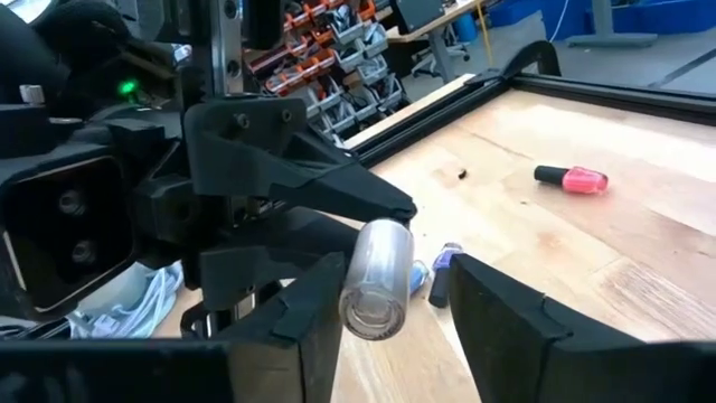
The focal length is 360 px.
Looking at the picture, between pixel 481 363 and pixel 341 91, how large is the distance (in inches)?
82.26

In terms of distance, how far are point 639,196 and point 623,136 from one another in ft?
0.33

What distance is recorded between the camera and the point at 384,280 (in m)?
0.10

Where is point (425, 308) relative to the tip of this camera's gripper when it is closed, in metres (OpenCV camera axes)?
(0.044, 0.068, 0.191)

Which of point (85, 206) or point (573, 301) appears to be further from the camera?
point (573, 301)

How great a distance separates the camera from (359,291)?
93 millimetres

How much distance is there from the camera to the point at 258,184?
0.13 m

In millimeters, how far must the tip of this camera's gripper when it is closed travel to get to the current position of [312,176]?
41

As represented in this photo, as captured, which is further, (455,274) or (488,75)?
(488,75)

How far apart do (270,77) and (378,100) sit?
2.059 feet

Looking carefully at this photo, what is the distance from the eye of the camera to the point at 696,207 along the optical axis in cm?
26.2

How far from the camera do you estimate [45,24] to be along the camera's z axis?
156mm

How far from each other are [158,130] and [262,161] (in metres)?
0.04

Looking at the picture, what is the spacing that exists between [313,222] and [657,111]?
39.9 cm

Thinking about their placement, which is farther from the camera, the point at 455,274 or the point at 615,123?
the point at 615,123

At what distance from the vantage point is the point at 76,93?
0.557 feet

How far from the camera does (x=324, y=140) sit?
150 millimetres

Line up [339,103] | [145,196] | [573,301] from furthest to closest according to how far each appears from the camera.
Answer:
[339,103], [573,301], [145,196]

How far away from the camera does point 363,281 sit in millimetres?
94

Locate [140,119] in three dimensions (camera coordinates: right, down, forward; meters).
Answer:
(-0.089, -0.034, 0.146)

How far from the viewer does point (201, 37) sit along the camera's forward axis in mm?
131

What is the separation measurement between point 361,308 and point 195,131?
77 millimetres

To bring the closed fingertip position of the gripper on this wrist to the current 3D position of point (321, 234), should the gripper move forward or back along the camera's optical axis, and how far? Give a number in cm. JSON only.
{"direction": "forward", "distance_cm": 2.8}

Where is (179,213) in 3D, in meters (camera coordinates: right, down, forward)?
(-0.068, 0.004, 0.135)

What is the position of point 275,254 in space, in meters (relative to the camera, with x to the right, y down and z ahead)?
(-0.032, 0.019, 0.137)

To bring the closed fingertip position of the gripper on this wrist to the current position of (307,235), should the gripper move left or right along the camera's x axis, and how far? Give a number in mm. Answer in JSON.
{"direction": "left", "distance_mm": 30}

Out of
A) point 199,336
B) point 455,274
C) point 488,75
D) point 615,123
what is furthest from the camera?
point 488,75
